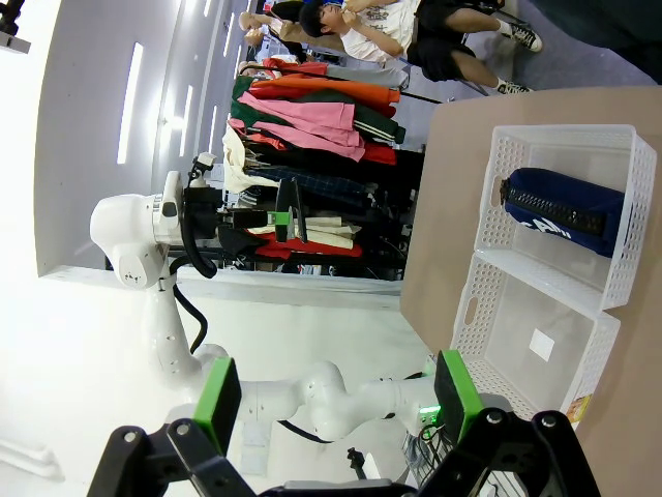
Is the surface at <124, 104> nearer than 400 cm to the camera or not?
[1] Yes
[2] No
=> [1] Yes
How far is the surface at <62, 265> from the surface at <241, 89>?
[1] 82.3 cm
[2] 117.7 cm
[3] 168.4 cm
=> [3] 168.4 cm
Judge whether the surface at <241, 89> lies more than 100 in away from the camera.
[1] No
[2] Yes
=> [1] No
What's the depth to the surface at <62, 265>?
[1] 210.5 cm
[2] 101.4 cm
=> [1] 210.5 cm
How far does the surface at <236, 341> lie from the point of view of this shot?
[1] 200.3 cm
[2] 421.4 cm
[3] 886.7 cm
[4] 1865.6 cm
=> [1] 200.3 cm
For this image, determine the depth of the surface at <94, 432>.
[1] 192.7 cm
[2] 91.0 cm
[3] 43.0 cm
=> [1] 192.7 cm
